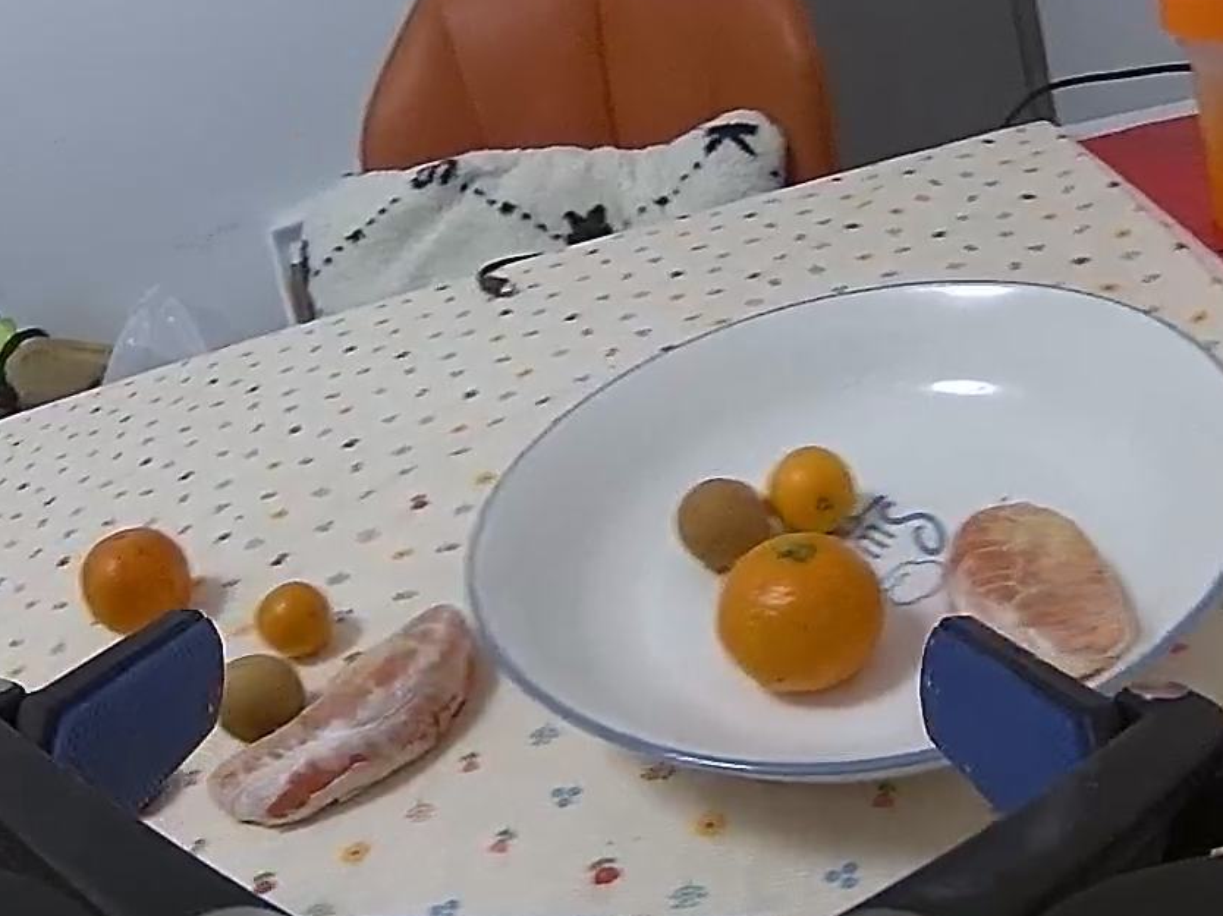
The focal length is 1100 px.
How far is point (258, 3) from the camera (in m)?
1.710
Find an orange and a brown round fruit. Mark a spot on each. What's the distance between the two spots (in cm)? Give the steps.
Orange: at (799, 617), depth ~ 23.6 cm
Brown round fruit: at (261, 696), depth ~ 28.9 cm
Difference across the image ~ 14.2 cm
Depth difference = 28.9 - 23.6 = 5.3 cm
Total distance = sqrt(difference across the image**2 + depth difference**2) = sqrt(14.2**2 + 5.3**2) = 15.2 cm
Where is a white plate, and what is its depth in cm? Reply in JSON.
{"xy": [962, 399], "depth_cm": 32.3}
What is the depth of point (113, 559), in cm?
35.4
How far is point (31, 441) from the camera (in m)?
0.602
